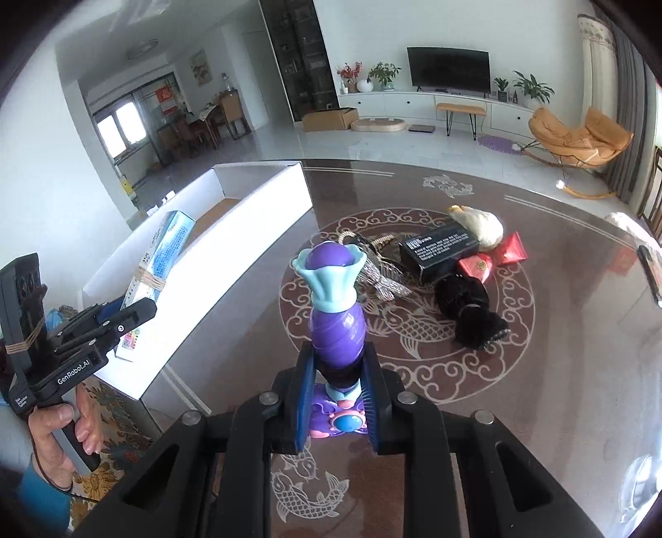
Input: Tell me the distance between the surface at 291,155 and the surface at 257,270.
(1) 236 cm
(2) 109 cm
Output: (1) 236 cm
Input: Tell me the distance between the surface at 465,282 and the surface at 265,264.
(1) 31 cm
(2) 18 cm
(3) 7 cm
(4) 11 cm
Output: (1) 31 cm
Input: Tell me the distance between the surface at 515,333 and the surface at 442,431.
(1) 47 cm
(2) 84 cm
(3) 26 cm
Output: (3) 26 cm
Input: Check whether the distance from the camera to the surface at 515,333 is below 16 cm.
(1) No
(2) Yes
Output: (1) No
